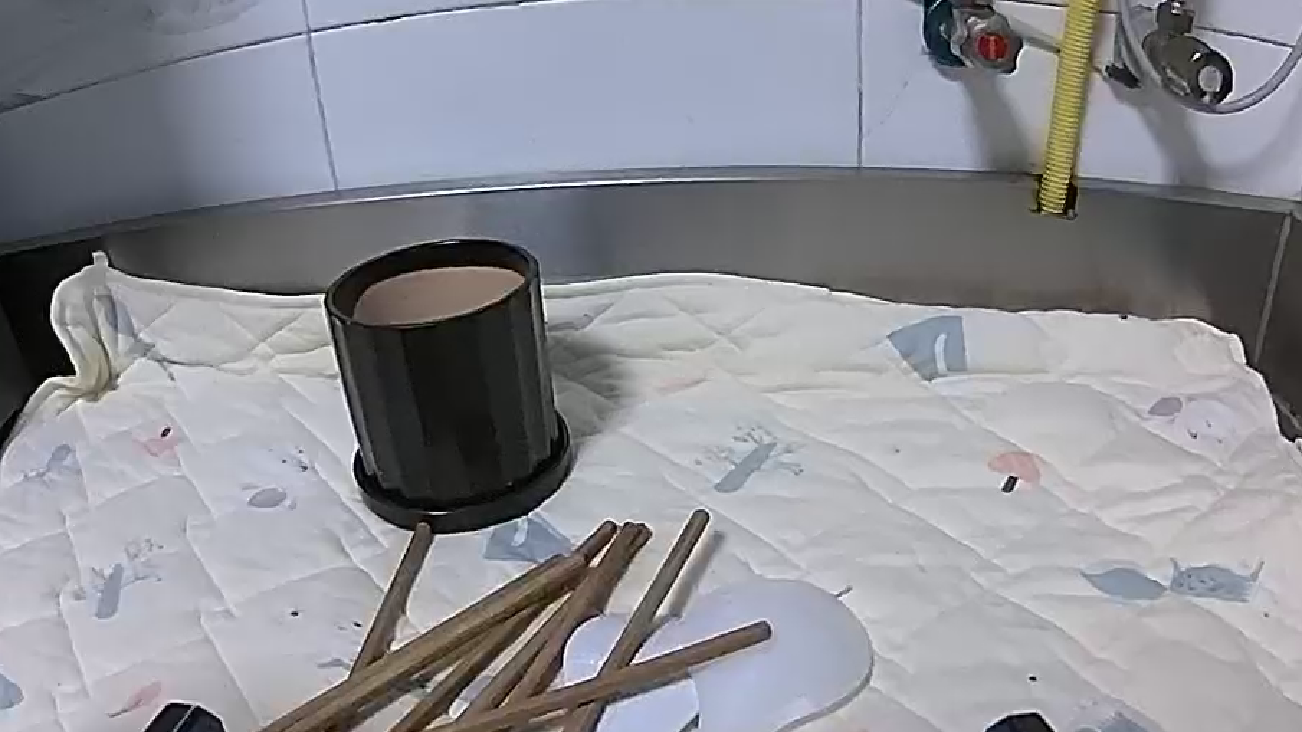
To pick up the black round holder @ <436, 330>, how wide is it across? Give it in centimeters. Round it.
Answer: 9 cm.
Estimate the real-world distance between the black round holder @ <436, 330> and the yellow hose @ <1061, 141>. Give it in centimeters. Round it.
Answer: 38 cm.
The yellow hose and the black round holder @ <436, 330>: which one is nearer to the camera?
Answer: The black round holder.
